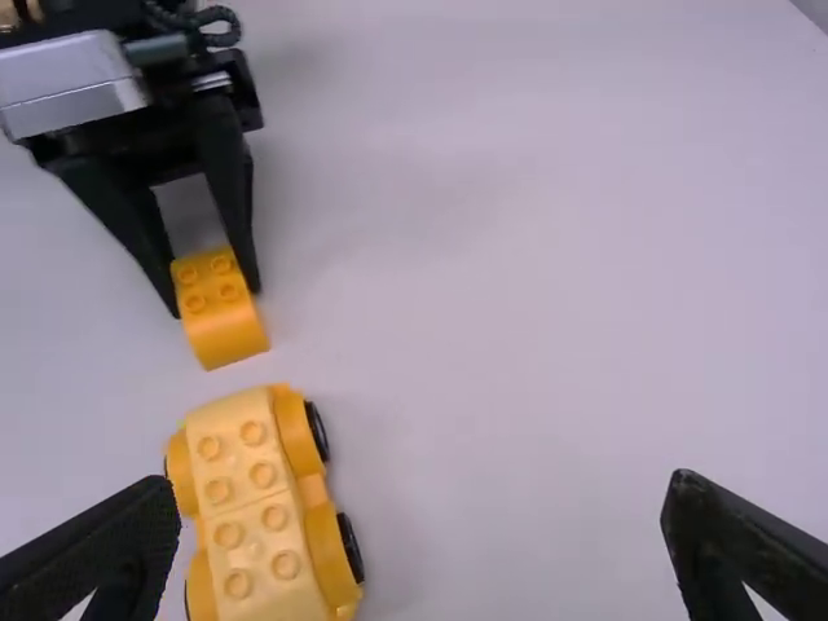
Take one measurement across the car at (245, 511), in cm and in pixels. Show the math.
Physical size ~ 5.3 cm
Edge pixels: (193, 519), (331, 499)
Apparent size = sqrt((331 - 193)**2 + (519 - 499)**2) = 139 px
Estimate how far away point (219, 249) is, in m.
0.25
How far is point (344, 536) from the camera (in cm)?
18.5
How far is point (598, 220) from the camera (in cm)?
28.3
